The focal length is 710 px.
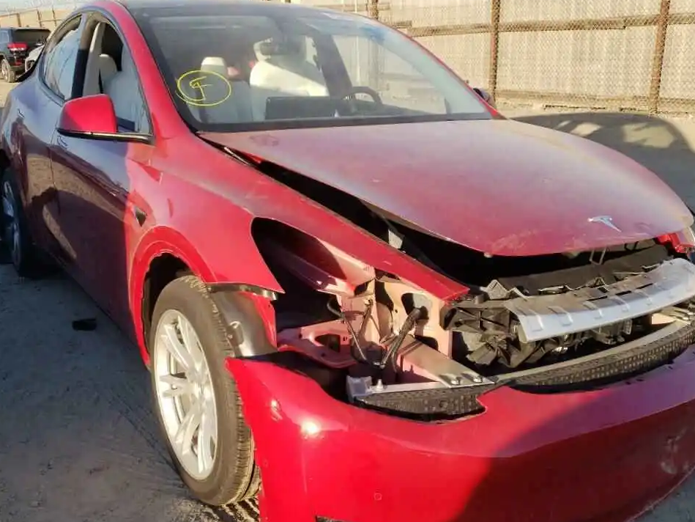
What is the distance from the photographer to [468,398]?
183 centimetres

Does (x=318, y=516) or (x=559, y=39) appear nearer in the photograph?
(x=318, y=516)

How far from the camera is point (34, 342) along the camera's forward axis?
3.79 m

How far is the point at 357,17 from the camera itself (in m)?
4.12

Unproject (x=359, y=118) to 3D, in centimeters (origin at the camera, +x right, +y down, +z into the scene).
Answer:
(5, -62, 309)

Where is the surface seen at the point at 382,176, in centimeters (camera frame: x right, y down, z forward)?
(11, -27, 228)

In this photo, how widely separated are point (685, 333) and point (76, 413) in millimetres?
2446

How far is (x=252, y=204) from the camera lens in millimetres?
2199

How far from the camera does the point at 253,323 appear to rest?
2.04 meters

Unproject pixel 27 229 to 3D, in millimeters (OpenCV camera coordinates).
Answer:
(-2061, -206, 4496)

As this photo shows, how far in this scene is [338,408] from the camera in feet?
5.80

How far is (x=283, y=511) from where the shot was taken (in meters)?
1.87

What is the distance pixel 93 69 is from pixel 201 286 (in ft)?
5.90

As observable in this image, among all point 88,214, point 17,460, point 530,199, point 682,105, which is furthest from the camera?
point 682,105

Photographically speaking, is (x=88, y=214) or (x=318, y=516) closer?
(x=318, y=516)

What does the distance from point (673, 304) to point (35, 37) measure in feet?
75.3

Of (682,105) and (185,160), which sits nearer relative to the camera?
(185,160)

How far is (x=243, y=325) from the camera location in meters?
2.06

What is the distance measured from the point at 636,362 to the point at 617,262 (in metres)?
0.41

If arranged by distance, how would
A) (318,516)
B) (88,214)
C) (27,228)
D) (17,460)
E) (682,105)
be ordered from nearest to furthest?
(318,516)
(17,460)
(88,214)
(27,228)
(682,105)

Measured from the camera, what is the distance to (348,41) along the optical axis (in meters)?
3.69

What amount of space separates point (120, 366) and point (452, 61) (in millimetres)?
11787

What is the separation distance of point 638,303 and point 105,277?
221 centimetres
